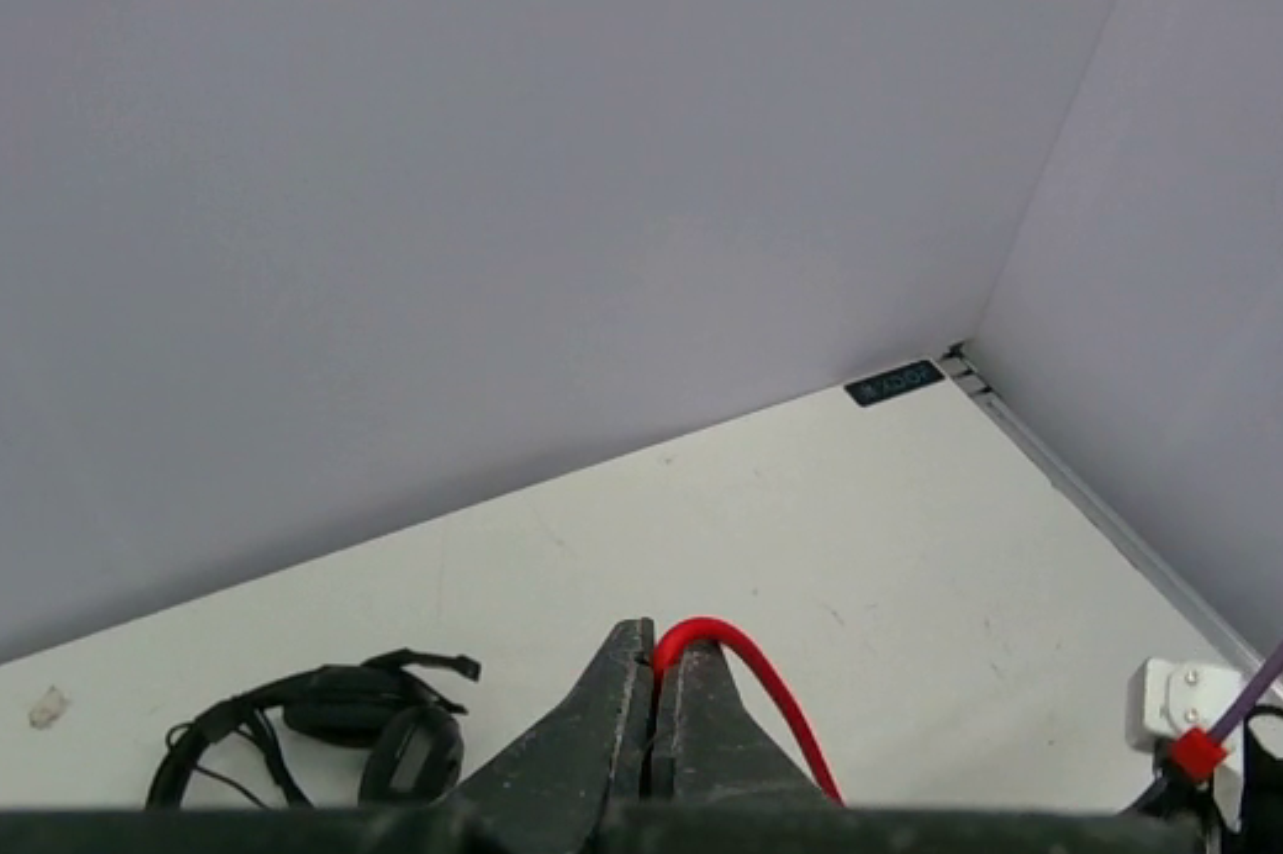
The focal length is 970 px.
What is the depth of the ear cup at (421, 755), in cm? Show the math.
True size: about 5.7 cm
Opposite edges: (371, 755), (462, 755)
Size in pixels = 462 - 371 = 91 px
Depth = focal length * true size / size in pixels = 970 * 5.7 / 91 = 60.8 cm
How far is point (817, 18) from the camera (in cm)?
64.4
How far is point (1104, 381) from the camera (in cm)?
91.5
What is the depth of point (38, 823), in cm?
3.5
